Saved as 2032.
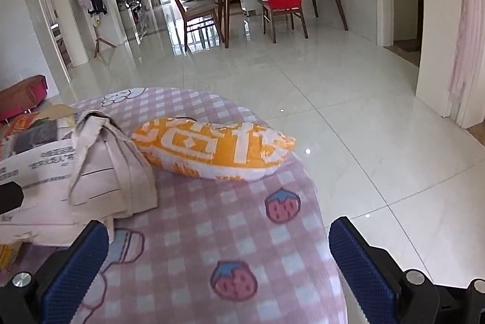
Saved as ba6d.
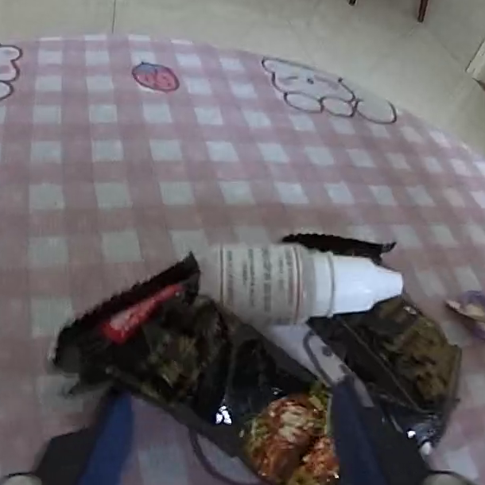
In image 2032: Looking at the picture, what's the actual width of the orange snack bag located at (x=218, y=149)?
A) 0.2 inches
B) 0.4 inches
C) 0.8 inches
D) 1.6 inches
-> D)
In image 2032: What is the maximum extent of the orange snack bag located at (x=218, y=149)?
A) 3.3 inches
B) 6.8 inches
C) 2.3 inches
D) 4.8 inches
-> D)
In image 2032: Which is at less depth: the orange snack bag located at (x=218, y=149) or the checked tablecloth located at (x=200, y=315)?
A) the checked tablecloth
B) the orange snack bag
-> A)
